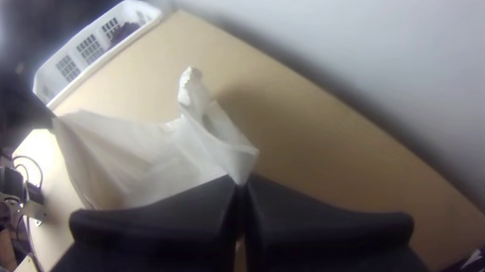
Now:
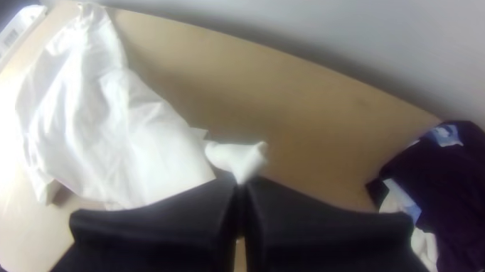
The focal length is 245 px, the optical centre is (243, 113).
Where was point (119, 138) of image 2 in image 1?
hidden
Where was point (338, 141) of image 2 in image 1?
[426, 237]
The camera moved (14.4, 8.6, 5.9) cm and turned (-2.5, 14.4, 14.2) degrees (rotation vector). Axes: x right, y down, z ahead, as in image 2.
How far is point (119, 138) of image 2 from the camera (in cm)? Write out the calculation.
In image 1: hidden, so can't triangulate
Estimated depth ≈ 26.5 cm
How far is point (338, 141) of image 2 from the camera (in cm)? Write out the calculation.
In image 1: (426, 237)
Lens distortion: too large to triangulate
Estimated depth ≈ 31.2 cm
